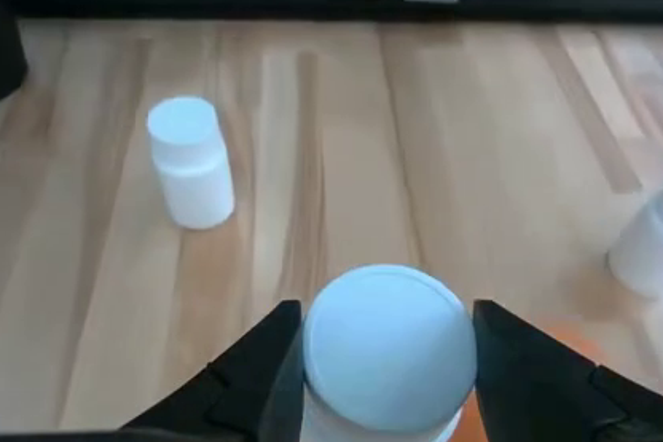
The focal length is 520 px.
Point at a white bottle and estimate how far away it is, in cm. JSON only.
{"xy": [187, 142], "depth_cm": 25.9}
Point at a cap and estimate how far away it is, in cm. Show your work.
Position in the image: (389, 342)
Opposite edges: (389, 265), (389, 430)
Size in pixels = 430 - 265 = 165 px
Actual size ≈ 3.3 cm
Distance = focal length · actual size / size in pixels = 520 · 3.3 / 165 = 10.4 cm
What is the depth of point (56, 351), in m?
0.261
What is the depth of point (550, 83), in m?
0.418
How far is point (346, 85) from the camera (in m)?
0.402
